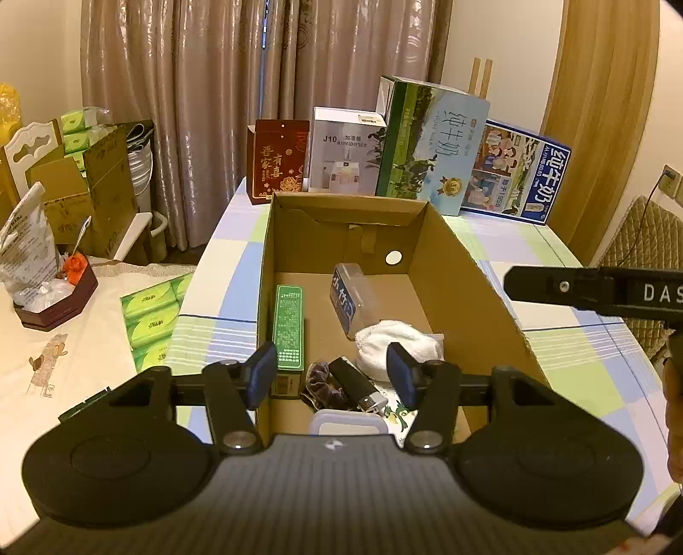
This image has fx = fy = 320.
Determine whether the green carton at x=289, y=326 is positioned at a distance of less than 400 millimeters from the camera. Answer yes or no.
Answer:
yes
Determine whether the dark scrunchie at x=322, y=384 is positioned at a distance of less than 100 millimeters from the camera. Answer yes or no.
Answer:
no
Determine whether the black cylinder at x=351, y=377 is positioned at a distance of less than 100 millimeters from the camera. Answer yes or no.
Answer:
no
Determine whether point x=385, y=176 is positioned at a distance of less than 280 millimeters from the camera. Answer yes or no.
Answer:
no
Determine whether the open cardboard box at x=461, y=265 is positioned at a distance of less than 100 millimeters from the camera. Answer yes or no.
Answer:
no
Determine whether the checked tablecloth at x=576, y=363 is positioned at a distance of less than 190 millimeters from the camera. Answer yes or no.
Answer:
no
